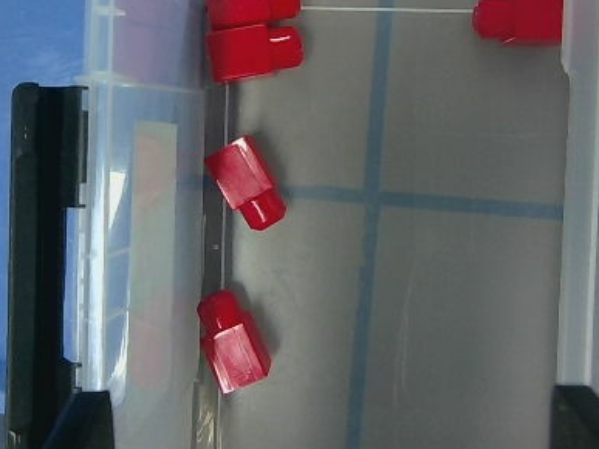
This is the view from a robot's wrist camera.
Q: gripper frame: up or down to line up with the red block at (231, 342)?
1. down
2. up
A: 1
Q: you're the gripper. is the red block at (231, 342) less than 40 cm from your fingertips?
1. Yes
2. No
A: 1
